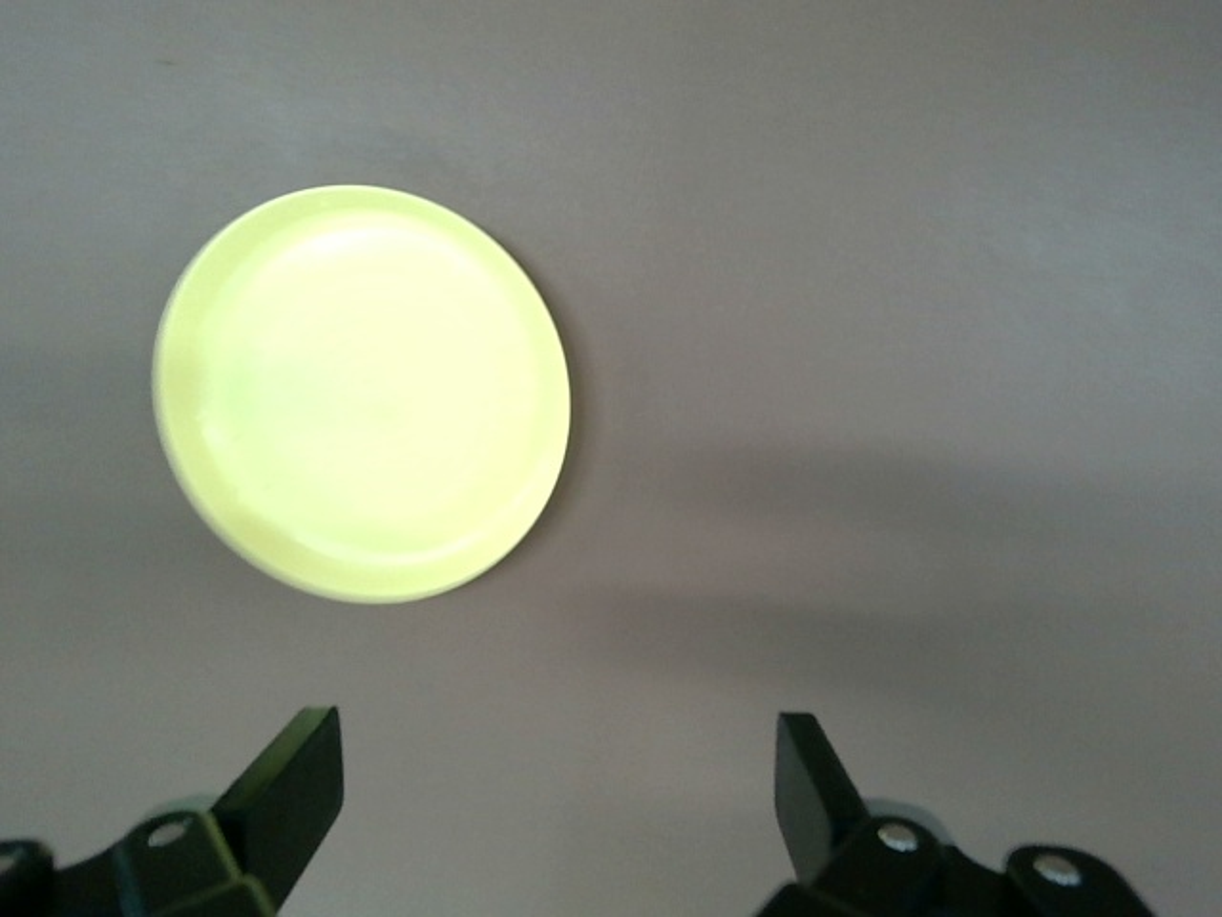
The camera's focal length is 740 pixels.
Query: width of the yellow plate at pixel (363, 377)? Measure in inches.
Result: It's about 7.3 in across.
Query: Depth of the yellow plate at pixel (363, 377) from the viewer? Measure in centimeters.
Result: 33.9 cm.
